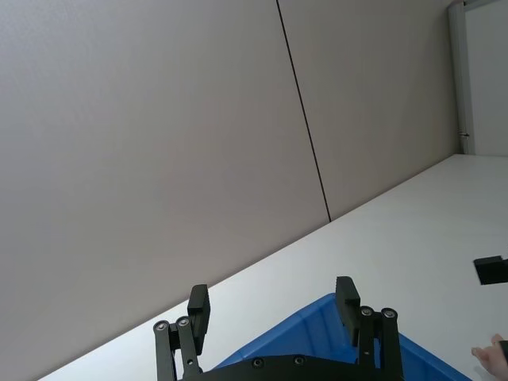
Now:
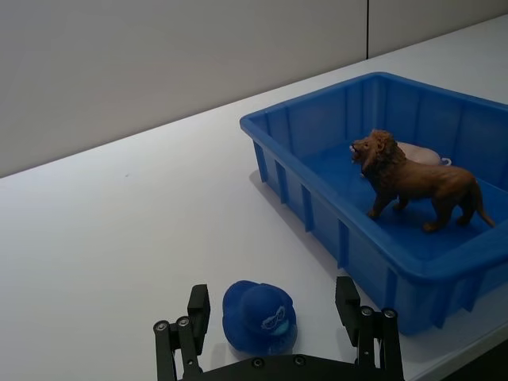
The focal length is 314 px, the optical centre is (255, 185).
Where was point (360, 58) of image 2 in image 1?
[325, 221]
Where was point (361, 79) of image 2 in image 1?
[318, 307]
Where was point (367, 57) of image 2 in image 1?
[330, 220]
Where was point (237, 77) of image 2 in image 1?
[205, 267]
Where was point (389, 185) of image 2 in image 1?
out of view
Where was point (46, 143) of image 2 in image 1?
out of view
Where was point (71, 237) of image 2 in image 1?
out of view
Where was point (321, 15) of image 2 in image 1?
[279, 195]
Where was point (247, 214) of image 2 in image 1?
out of view
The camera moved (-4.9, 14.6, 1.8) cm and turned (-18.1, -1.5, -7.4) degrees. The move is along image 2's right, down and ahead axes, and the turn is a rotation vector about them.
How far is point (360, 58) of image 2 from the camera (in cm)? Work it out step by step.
In image 1: (325, 221)
Lens distortion: small
With the camera's turn undone = (325, 221) rotated by (18.1, 1.5, 7.4) degrees = (336, 131)
Disparity in y = 131 - 58 = 73 px
Pixels from centre = 131 - 185 = -54 px
Depth = (focal length × move down - pixels from centre × move ahead) / disparity = (314 × 14.6 - (-54) × 1.8) / 73 = (4584.4 - (-97.2)) / 73 = 4681.6 / 73 = 64.1 cm
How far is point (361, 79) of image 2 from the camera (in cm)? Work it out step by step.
In image 1: (318, 307)
Lens distortion: small
With the camera's turn undone = (318, 307) rotated by (18.1, 1.5, 7.4) degrees = (313, 210)
Disparity in y = 210 - 79 = 131 px
Pixels from centre = 210 - 185 = 25 px
Depth = (focal length × move down - pixels from centre × move ahead) / disparity = (314 × 14.6 - 25 × 1.8) / 131 = (4584.4 - 45) / 131 = 4539.4 / 131 = 34.7 cm
